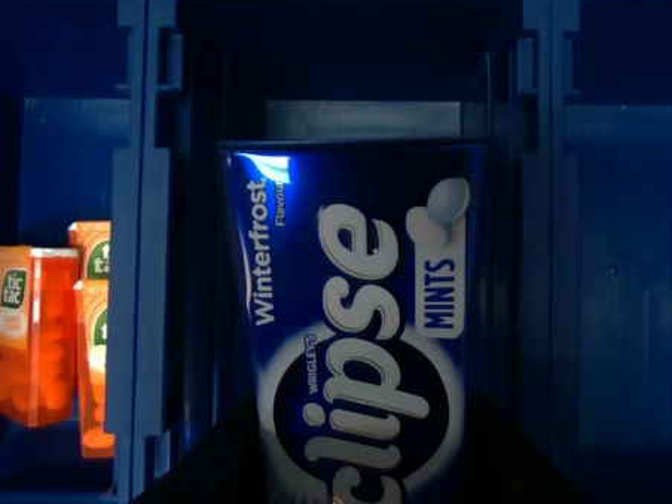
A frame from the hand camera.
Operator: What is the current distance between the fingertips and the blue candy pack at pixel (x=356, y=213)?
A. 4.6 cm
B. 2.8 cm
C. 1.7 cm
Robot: A. 4.6 cm
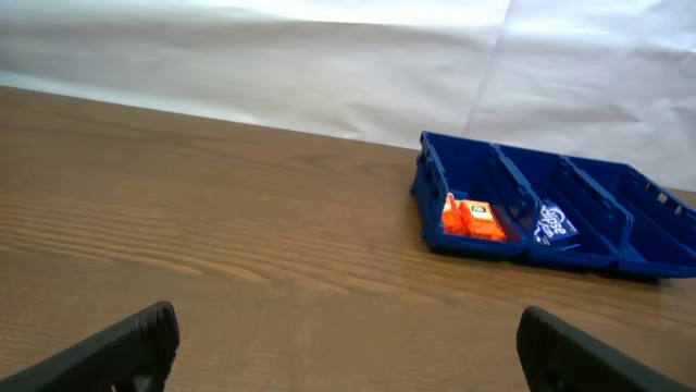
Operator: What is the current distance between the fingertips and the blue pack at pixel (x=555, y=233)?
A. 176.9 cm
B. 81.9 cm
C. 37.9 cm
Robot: C. 37.9 cm
